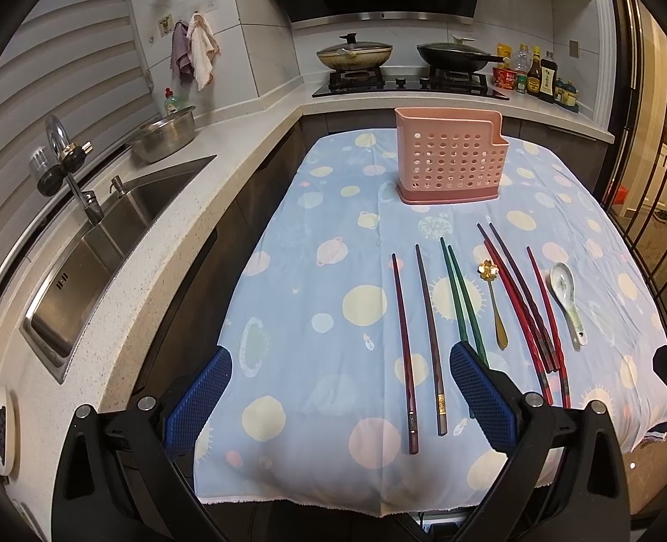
range the surface at (559,360) to the surface at (188,197) (millimetres): 606
the surface at (379,177) to the surface at (509,244) straight line (millimetres): 261
depth of the surface at (509,244) (millimetres): 325
depth reading for the surface at (188,197) (millimetres): 425
